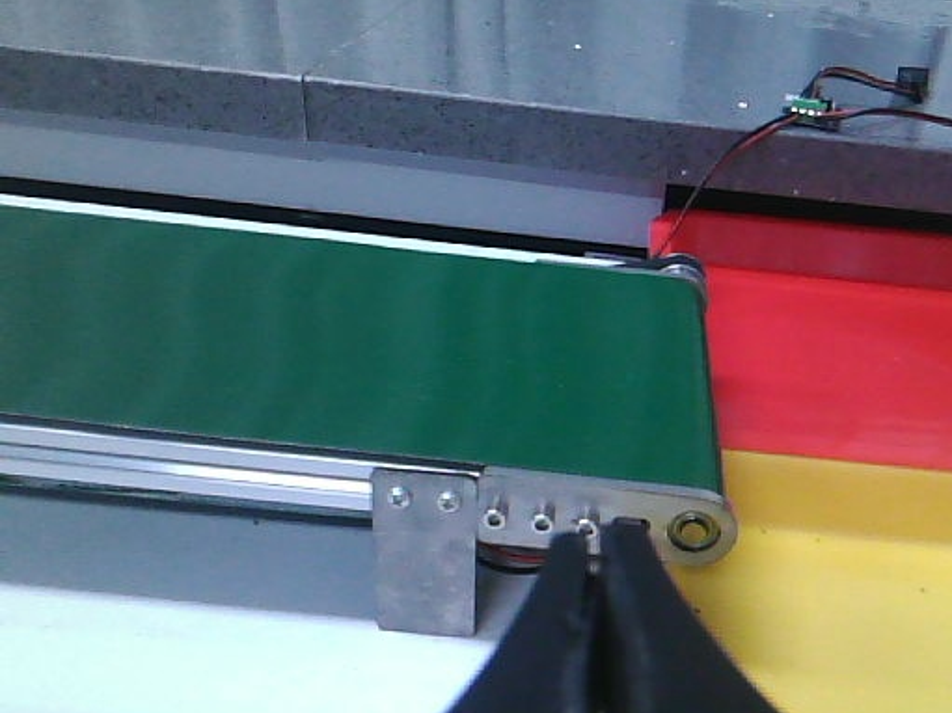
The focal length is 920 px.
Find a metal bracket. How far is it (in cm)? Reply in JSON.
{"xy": [423, 511], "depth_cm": 29.2}
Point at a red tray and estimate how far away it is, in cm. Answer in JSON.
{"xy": [867, 343], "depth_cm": 52.0}
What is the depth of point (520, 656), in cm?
8.3
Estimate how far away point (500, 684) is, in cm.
7.9
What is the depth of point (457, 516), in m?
0.291
